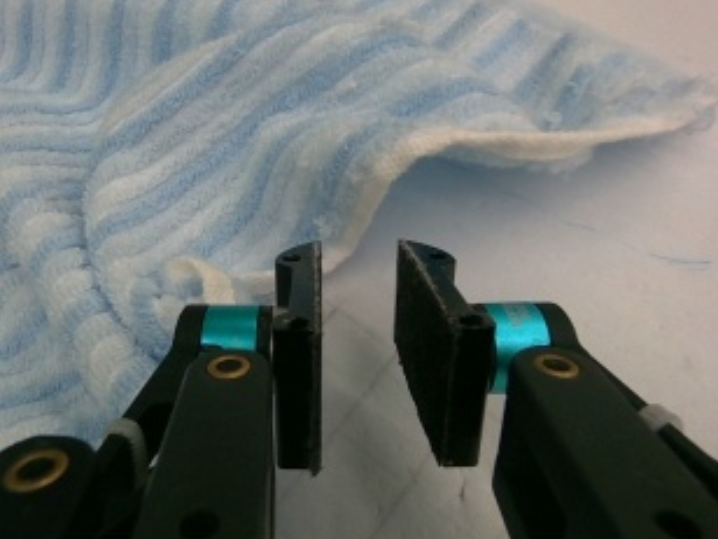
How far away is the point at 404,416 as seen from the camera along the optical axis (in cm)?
11.7

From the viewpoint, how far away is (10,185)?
0.455 feet

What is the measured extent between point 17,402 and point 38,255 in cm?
3.9

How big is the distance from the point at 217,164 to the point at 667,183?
125 mm

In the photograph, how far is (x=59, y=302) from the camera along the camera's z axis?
4.50 inches

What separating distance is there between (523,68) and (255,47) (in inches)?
3.22

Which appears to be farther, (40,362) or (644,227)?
(644,227)

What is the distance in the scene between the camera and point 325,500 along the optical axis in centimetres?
10.7

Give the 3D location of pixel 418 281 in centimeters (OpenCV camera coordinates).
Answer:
(1.0, 0.2, 8.7)

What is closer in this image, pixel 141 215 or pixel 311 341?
pixel 311 341

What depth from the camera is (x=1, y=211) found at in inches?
5.25

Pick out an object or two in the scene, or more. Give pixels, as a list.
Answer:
- towel (47, 164)

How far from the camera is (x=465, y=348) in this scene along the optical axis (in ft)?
0.241

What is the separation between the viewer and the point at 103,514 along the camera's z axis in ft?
0.175

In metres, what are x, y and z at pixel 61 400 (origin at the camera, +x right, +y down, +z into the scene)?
(-0.064, 0.028, 0.103)

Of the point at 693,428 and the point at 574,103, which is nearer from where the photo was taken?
the point at 693,428

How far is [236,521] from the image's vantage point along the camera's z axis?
0.047 meters

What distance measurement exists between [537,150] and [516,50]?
0.058m
